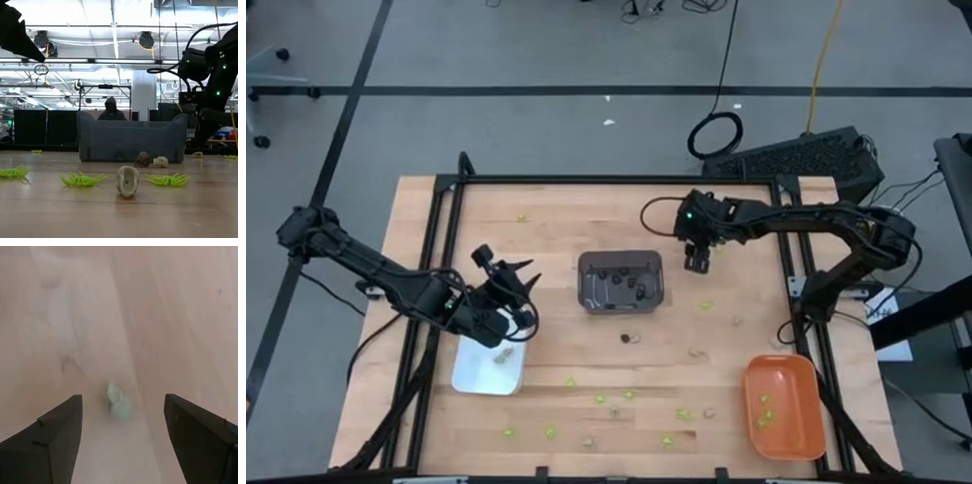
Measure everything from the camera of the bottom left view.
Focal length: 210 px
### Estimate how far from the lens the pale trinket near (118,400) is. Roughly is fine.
0.15 meters.

